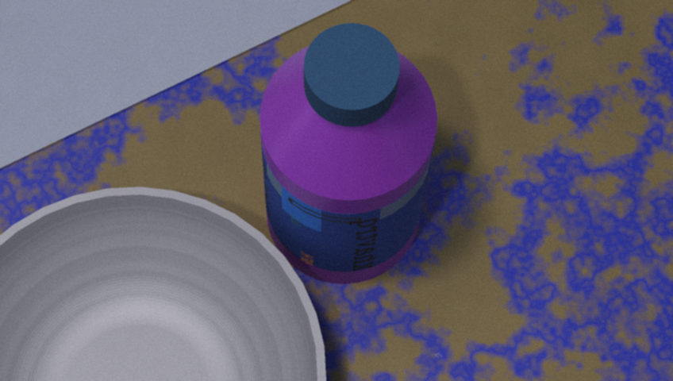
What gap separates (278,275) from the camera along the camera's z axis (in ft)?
1.859

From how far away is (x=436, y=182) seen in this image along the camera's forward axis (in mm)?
617

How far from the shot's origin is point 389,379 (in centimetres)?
58.9

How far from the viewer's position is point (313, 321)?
21.86 inches

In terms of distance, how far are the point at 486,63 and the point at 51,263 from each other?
0.628 ft

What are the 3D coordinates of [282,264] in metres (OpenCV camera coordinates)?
(-0.019, 0.027, 0.563)

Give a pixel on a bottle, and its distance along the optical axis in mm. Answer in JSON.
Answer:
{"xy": [346, 154], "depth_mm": 507}

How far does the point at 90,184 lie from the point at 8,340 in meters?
0.073

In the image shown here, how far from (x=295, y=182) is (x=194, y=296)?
0.092 meters

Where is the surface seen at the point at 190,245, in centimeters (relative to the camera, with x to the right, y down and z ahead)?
(-5.4, 2.0, 58.5)

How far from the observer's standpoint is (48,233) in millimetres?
575

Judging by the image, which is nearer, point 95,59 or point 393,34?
point 393,34

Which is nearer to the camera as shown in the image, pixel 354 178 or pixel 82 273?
pixel 354 178

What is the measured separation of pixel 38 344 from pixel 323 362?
4.38 inches

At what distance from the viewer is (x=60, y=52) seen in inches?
61.06

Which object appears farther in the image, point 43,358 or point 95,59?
point 95,59

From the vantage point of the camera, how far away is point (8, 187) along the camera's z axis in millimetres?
613

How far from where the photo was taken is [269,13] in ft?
5.153
